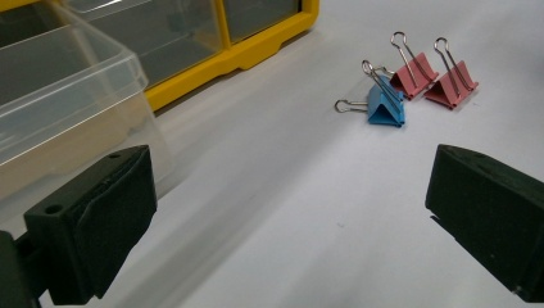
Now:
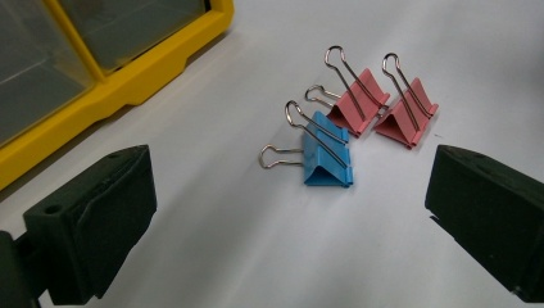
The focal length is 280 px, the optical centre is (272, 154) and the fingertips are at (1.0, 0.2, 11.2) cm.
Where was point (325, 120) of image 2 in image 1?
[388, 83]
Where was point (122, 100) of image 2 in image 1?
[237, 63]
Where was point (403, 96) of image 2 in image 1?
[449, 71]
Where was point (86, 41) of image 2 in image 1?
[227, 20]
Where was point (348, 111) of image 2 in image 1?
[405, 79]
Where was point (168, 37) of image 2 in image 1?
[268, 28]
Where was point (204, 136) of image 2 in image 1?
[293, 91]
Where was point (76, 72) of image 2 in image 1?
[210, 42]
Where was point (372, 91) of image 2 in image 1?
[425, 69]
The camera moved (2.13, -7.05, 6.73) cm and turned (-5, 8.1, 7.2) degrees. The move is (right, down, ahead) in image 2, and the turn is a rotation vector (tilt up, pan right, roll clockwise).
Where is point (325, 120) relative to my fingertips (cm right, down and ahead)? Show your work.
Same point in image 1: (388, 83)
Lens distortion: small
Without the rotation = (388, 83) rotated by (5, -8.1, -7.2) degrees = (336, 49)
Parallax in y = 49 - 120 = -71 px
Pixels from centre = 49 - 154 = -105 px
Depth = (focal length * move down - pixels from centre * move ahead) / parallax = (280 * (-7.05) - (-105) * 6.73) / (-71) = (-1974 - (-706.65)) / (-71) = -1267.35 / (-71) = 17.8 cm
Right of the camera = (x - centre x) * depth / focal length = (325 - 272) * 17.8 / 280 = 3.4 cm
Down from the camera = (y - centre y) * depth / focal length = (120 - 154) * 17.8 / 280 = -2.2 cm
From the fingertips = (right, down, depth) - fingertips = (3.4, -2.2, 17.8) - (1.0, 0.2, 11.2) = (2.4, -2.4, 6.6) cm
Between the fingers? no
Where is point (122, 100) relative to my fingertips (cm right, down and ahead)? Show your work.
Same point in image 1: (237, 63)
Lens distortion: small
Without the rotation = (237, 63) rotated by (5, -8.1, -7.2) degrees = (180, 40)
Parallax in y = 40 - 100 = -60 px
Pixels from centre = 40 - 154 = -114 px
Depth = (focal length * move down - pixels from centre * move ahead) / parallax = (280 * (-7.05) - (-114) * 6.73) / (-60) = (-1974 - (-767.22)) / (-60) = -1206.78 / (-60) = 20.1 cm
Right of the camera = (x - centre x) * depth / focal length = (122 - 272) * 20.1 / 280 = -10.8 cm
Down from the camera = (y - centre y) * depth / focal length = (100 - 154) * 20.1 / 280 = -3.9 cm
From the fingertips = (right, down, depth) - fingertips = (-10.8, -3.9, 20.1) - (1.0, 0.2, 11.2) = (-11.8, -4.1, 8.9) cm
Between the fingers? no
